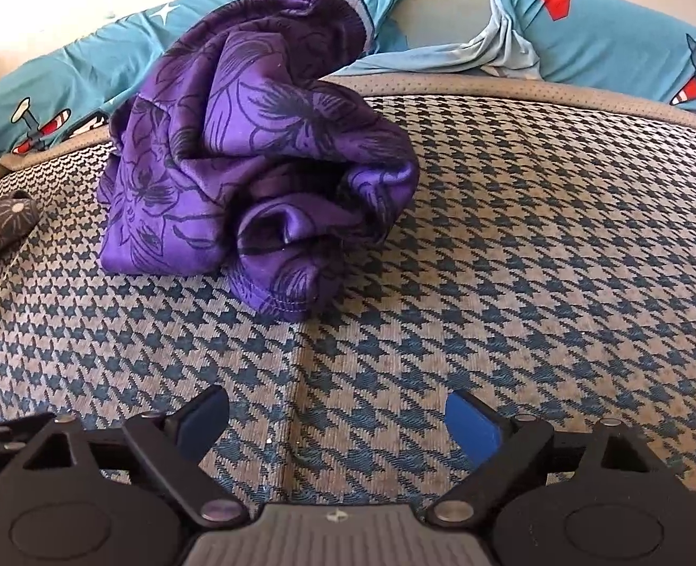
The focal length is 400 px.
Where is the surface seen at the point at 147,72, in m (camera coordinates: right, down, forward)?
(-0.278, -0.300, 0.445)

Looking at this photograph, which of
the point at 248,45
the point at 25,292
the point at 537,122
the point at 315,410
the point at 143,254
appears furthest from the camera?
the point at 537,122

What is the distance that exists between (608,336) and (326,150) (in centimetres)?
19.3

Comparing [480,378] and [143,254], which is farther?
[143,254]

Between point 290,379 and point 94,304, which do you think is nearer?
point 290,379

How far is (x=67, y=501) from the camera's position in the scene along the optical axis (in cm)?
4.6

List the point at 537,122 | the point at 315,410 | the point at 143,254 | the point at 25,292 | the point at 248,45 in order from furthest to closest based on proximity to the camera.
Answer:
the point at 537,122, the point at 25,292, the point at 143,254, the point at 248,45, the point at 315,410

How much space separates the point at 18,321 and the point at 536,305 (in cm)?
40.5

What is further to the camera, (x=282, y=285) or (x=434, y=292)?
(x=434, y=292)

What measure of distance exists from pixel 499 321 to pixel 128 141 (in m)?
0.28

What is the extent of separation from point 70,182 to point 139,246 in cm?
29.0

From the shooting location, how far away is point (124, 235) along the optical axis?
253 millimetres

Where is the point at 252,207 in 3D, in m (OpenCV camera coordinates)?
(-0.051, -0.040, 0.204)

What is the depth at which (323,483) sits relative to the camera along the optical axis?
0.531 feet

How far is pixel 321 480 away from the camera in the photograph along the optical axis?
6.41 inches

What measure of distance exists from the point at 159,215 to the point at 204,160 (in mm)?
49

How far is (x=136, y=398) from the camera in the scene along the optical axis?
20.1 cm

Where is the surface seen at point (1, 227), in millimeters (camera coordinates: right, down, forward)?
(-386, -68, 311)

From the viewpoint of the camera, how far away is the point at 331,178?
22.8 centimetres

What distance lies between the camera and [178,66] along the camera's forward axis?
274 mm

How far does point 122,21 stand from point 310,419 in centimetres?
61.0

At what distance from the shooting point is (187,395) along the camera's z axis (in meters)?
0.20

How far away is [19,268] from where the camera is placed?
30.1cm
